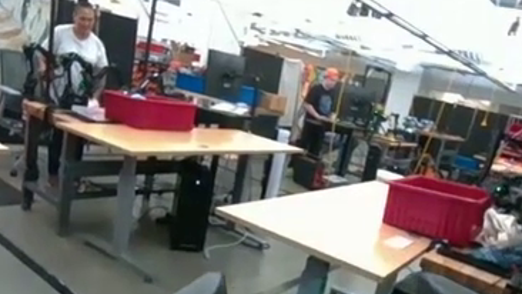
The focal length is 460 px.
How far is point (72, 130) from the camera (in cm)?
289.9
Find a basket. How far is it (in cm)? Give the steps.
Location: (435, 207)
Opposite edges: (386, 199), (482, 220)
Size in pixels = √((482 − 386)² + (220 − 199)²) = 98 px
True size ≈ 44.0 cm
Depth = focal length × true size ÷ size in pixels = 460 × 44.0 ÷ 98 = 206.5 cm
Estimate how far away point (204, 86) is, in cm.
461.9
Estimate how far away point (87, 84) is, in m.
3.490
